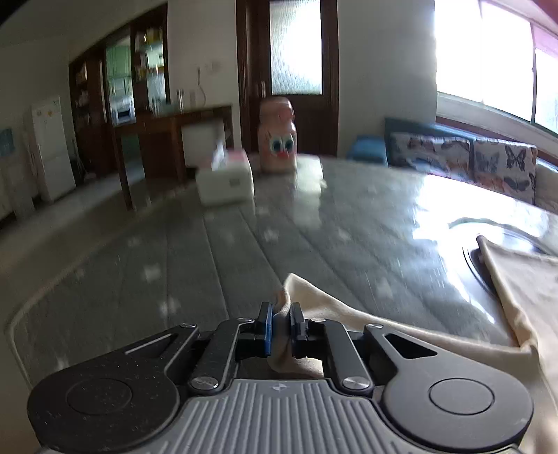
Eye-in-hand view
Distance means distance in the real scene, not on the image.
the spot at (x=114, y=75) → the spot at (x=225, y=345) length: 13.7 feet
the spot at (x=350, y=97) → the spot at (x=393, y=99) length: 1.1 feet
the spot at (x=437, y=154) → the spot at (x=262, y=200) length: 4.9 feet
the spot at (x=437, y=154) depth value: 4.4 feet
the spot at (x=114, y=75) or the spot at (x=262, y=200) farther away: the spot at (x=114, y=75)
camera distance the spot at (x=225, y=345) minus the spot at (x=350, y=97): -5.2 feet
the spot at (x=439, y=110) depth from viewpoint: 4.9 feet
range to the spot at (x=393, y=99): 5.1 feet
